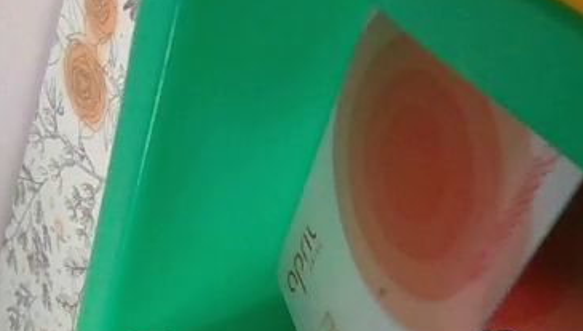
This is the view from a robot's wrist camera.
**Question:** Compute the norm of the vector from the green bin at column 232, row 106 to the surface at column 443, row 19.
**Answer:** 2.2 inches

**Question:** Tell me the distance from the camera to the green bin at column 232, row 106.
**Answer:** 4.4 inches

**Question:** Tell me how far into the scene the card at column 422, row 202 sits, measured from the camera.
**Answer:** 4.0 inches

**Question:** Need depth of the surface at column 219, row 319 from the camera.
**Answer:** 5.7 inches

